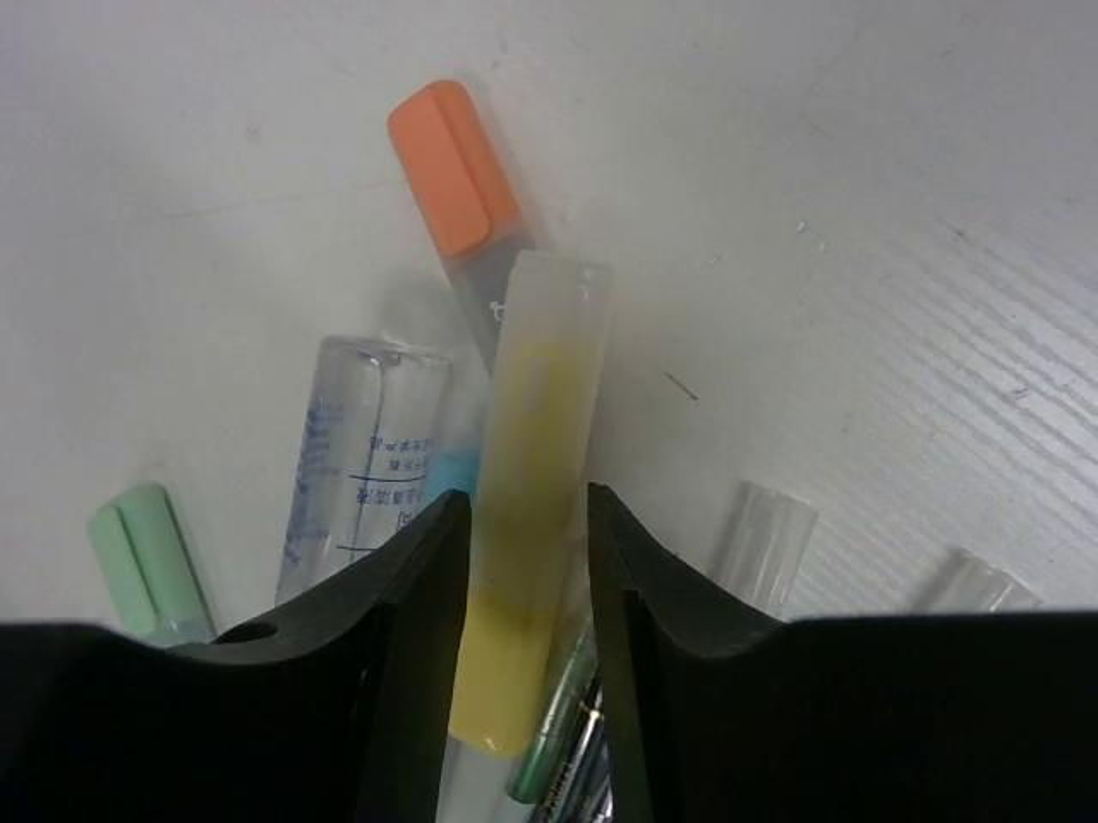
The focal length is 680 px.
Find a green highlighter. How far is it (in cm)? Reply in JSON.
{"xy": [155, 590], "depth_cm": 21.1}
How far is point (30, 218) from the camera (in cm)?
23.9
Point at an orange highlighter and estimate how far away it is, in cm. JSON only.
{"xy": [458, 184], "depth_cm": 16.2}
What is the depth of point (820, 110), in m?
0.145
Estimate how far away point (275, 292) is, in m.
0.200
